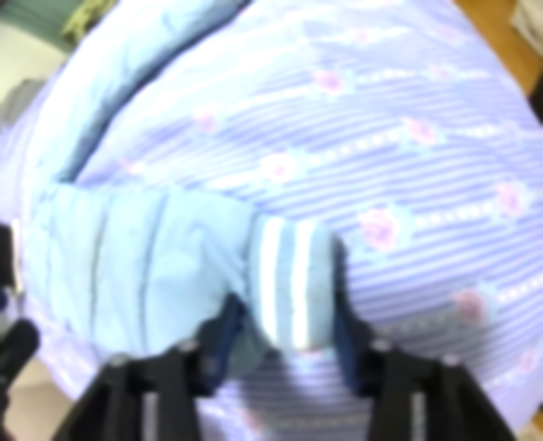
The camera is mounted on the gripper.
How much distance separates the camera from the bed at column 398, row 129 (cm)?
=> 11
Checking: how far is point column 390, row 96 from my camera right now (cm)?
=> 11
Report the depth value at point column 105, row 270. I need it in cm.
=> 14
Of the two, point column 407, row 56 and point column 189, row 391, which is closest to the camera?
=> point column 189, row 391
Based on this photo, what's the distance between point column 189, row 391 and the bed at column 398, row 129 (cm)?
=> 15
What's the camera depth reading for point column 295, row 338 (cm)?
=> 9
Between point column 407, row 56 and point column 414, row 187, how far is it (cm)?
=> 10
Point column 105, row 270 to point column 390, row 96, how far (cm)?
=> 21
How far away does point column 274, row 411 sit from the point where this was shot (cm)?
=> 10
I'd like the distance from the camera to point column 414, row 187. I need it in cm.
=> 10
